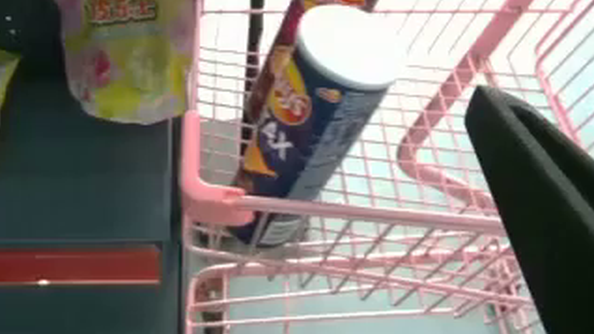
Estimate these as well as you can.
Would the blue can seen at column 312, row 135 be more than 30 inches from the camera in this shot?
no

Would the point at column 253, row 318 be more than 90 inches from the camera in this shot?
no

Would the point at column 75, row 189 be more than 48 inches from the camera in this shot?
no

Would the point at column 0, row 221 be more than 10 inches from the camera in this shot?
yes

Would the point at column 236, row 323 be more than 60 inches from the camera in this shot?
no

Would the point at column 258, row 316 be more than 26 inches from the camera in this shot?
yes

